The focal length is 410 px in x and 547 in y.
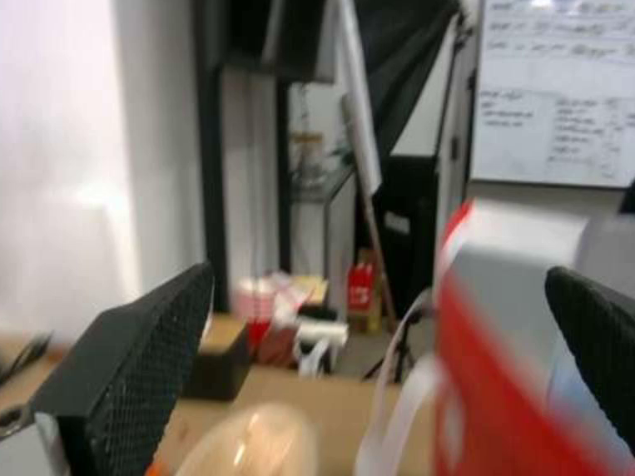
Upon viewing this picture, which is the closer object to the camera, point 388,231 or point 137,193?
point 137,193

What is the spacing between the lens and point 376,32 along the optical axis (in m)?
1.133

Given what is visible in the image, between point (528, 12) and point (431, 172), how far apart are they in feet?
2.757

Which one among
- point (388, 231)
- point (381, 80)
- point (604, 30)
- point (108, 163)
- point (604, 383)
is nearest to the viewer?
point (604, 383)

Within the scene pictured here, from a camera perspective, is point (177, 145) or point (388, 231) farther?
point (388, 231)

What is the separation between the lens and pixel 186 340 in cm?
10.6

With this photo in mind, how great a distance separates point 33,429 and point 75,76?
809 millimetres

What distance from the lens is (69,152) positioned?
77.6 cm

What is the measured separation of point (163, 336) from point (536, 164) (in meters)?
2.631

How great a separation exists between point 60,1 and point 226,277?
478 millimetres

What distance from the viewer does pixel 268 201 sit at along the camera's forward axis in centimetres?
129.3

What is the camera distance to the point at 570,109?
2221mm

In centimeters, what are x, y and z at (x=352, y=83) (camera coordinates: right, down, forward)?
(9.9, -32.1, 112.8)

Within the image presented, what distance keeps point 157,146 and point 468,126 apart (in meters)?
1.978

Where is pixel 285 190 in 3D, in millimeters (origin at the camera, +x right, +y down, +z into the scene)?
(-102, -119, 1360)

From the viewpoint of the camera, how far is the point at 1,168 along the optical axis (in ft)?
2.687

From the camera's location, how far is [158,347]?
0.300ft

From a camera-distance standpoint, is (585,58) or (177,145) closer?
(177,145)

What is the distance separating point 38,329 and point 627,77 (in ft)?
8.991

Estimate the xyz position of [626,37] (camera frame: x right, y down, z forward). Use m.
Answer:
(1.671, -0.818, 2.091)

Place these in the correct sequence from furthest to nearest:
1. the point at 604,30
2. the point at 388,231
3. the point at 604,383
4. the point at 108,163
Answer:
1. the point at 388,231
2. the point at 604,30
3. the point at 108,163
4. the point at 604,383

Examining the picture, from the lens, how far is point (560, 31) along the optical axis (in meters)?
2.148

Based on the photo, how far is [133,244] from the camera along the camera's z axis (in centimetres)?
77.6
